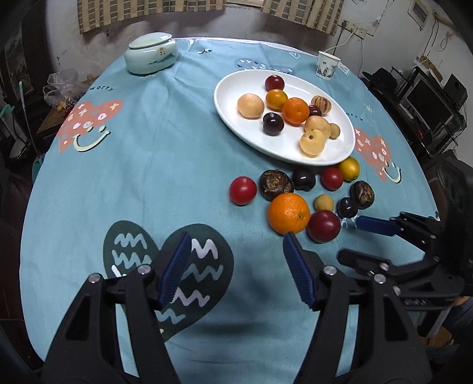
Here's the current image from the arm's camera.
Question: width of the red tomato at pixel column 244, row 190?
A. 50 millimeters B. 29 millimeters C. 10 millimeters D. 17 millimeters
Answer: B. 29 millimeters

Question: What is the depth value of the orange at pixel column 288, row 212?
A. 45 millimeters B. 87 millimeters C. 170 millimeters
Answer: C. 170 millimeters

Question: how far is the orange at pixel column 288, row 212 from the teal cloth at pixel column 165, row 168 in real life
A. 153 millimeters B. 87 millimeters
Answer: A. 153 millimeters

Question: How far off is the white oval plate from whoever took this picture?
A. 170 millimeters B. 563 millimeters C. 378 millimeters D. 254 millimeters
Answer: D. 254 millimeters

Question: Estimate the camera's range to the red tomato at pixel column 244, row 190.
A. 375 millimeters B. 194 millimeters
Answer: B. 194 millimeters

